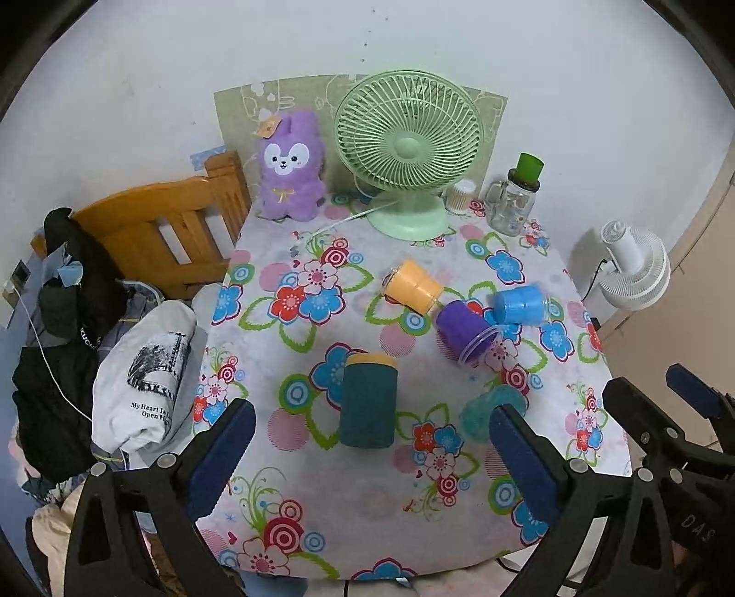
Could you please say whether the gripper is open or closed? The gripper is open.
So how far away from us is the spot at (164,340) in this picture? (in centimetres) The depth is 50.6 centimeters.
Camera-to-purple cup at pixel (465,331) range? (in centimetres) That's 35.8 centimeters.
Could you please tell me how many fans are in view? Two fans.
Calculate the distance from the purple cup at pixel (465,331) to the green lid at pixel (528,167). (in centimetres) My estimate is 36.8 centimeters.
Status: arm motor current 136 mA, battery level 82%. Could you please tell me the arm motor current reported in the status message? 136 mA.
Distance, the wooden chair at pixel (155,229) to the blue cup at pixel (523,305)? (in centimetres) 88.1 centimeters
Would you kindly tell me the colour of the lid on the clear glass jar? The lid on the jar is green.
